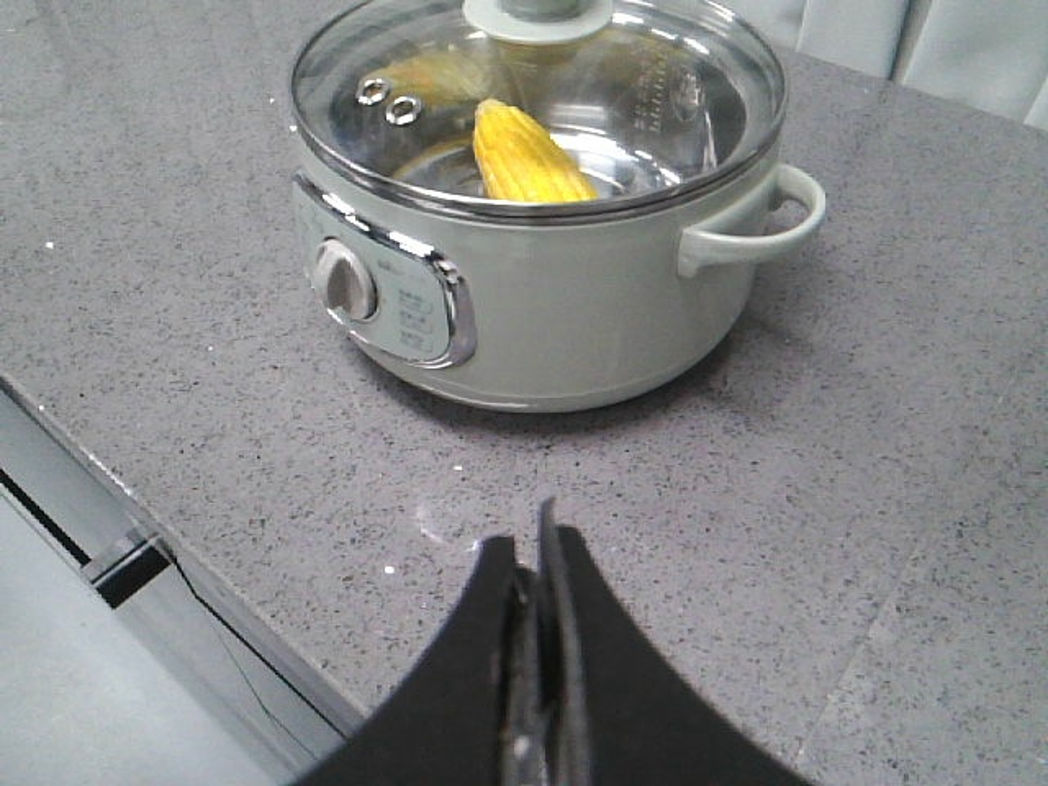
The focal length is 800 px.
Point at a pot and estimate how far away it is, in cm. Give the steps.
Position in the image: (496, 303)
Edges: (295, 205), (824, 205)
Apparent span = 824 - 295 = 529 px
True span ~ 24.1 cm
Depth = focal length * true span / apparent span = 800 * 24.1 / 529 = 36.4 cm
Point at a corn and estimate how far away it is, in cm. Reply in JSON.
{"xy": [521, 162], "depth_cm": 42.7}
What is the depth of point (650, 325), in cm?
36.7
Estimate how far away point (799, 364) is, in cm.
45.3
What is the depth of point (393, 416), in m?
0.43
